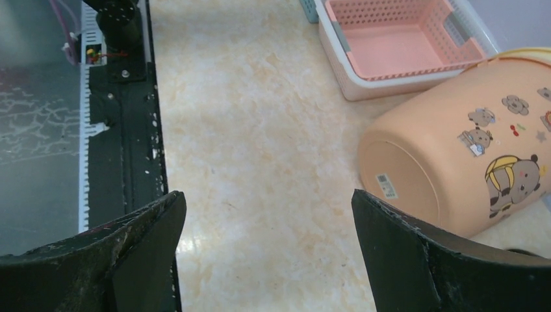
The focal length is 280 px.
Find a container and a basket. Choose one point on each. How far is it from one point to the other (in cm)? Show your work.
Container: at (454, 151), depth: about 32.4 cm
Basket: at (377, 84), depth: about 48.6 cm
Offset across the image: about 12.4 cm
Depth offset = 48.6 - 32.4 = 16.2 cm
Straight-line distance = sqrt(offset across the image^2 + depth offset^2) = sqrt(12.4^2 + 16.2^2) = 20.4 cm
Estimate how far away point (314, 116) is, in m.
0.57
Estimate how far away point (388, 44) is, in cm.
66.4
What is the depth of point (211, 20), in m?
0.64
